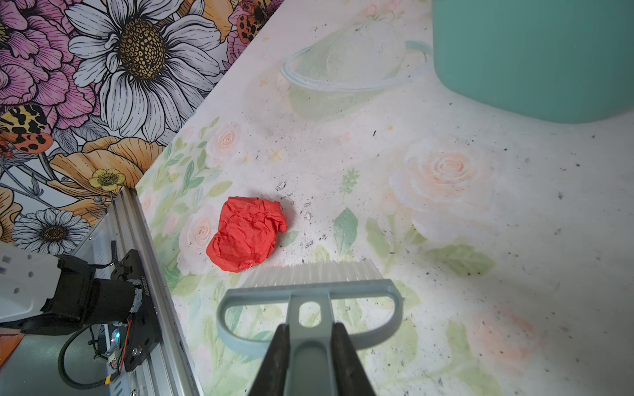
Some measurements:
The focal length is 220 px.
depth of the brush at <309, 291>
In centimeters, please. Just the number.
11.9
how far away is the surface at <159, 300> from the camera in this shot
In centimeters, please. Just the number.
36.6
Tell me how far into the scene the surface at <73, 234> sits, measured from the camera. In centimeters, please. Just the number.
54.8
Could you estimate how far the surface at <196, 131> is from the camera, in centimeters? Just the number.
50.2
